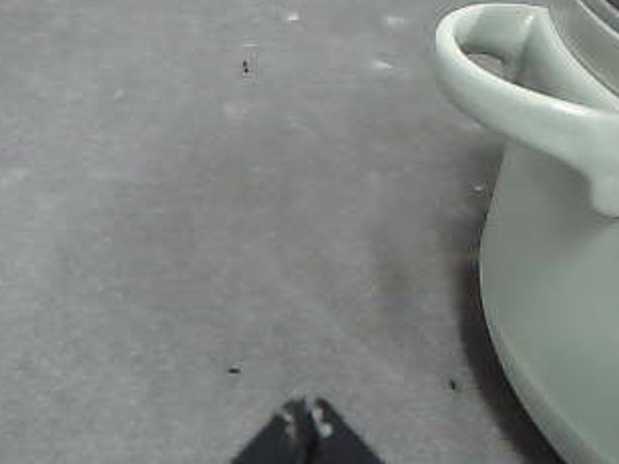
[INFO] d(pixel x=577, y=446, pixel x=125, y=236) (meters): 0.19
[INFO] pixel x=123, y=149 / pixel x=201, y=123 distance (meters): 0.04
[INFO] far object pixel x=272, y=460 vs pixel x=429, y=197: pixel x=429, y=197
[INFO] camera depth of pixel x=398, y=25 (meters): 0.57
